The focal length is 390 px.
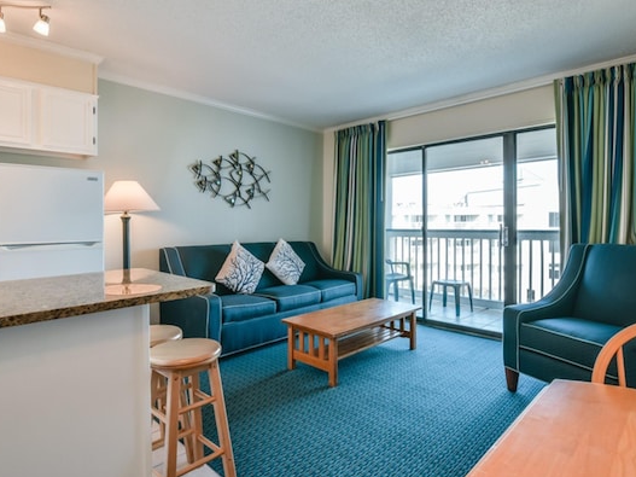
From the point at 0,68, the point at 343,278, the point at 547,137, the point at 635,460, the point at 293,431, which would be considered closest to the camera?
the point at 635,460

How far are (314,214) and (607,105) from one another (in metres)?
3.49

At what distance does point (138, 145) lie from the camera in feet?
12.3

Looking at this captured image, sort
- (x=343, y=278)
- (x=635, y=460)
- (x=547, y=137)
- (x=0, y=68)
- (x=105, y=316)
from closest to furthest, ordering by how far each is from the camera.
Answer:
(x=635, y=460), (x=105, y=316), (x=0, y=68), (x=547, y=137), (x=343, y=278)

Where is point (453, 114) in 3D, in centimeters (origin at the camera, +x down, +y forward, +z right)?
(-138, 415, 150)

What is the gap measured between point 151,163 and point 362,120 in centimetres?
262

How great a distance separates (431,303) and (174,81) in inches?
147

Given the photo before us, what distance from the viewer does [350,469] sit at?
1907 mm

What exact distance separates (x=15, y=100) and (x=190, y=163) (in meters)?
1.59

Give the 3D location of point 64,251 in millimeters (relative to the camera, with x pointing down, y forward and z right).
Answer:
(89, 2783, -1781)

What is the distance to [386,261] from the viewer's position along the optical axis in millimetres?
4927

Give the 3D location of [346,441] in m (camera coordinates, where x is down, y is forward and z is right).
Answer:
(1.10, 2.14, 0.16)

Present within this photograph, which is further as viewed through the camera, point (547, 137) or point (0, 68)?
point (547, 137)

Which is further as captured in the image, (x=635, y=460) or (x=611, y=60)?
(x=611, y=60)

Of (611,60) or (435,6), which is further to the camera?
(611,60)

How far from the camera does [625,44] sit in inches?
108

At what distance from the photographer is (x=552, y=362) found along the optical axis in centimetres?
240

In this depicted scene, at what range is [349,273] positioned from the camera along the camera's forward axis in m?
4.66

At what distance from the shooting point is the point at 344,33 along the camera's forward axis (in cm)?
264

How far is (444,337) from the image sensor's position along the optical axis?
3.96 m

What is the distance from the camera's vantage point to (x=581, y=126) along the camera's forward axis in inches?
125

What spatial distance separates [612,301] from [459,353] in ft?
4.23

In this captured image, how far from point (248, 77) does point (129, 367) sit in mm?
2927
